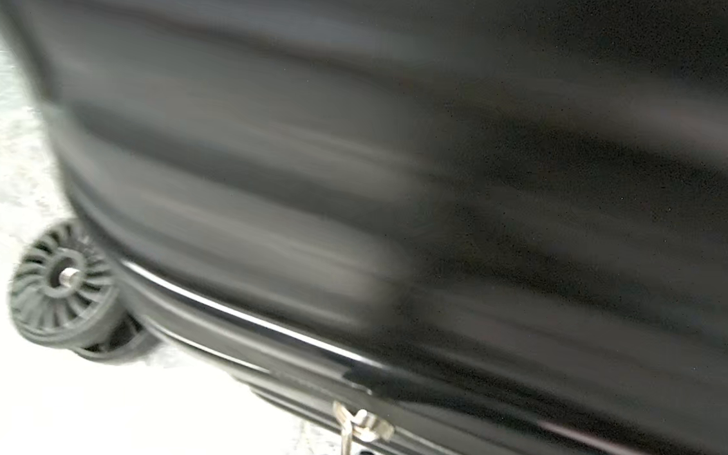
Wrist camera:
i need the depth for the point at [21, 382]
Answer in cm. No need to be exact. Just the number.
19

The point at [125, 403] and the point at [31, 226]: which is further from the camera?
point at [31, 226]

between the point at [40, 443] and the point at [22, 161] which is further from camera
point at [22, 161]

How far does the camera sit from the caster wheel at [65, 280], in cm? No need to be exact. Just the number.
19

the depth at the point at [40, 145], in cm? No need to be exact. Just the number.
26

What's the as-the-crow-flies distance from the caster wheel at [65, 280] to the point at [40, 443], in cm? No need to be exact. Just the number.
7

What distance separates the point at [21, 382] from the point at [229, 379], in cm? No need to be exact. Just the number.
10

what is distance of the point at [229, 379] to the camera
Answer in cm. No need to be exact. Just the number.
19

